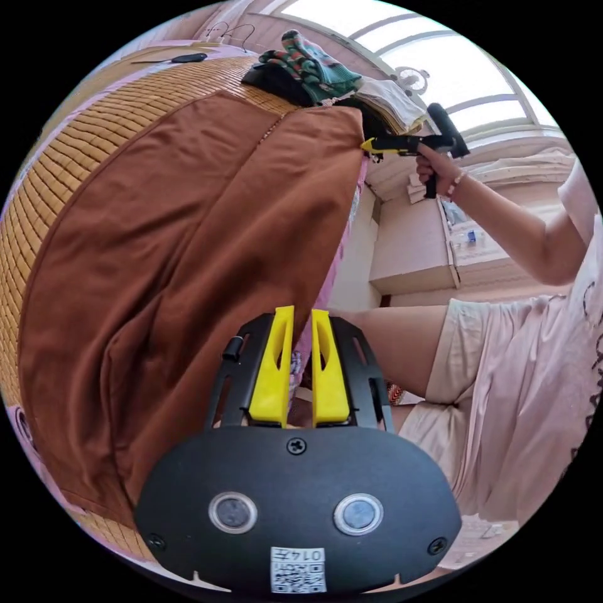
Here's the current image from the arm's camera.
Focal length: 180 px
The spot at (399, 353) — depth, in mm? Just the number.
312
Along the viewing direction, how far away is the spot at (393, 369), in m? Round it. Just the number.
0.32
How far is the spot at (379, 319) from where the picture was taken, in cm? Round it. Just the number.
37
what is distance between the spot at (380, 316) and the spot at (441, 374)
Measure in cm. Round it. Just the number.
18
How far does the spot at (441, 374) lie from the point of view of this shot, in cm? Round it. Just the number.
24
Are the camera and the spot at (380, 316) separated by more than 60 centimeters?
No
